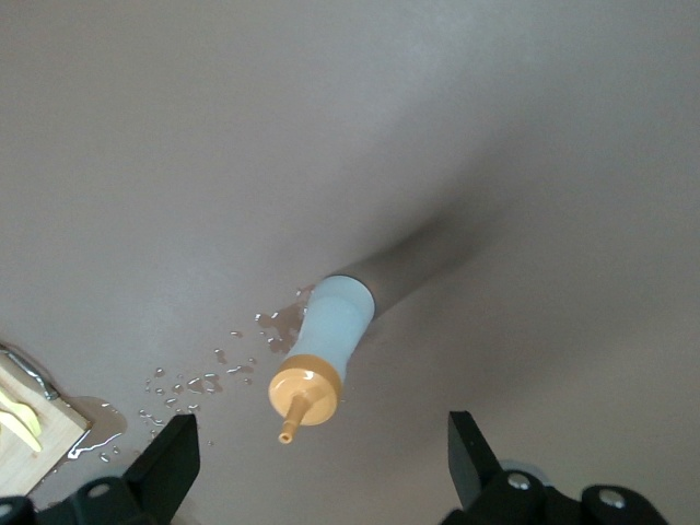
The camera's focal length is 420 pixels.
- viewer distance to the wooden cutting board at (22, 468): 645 millimetres.
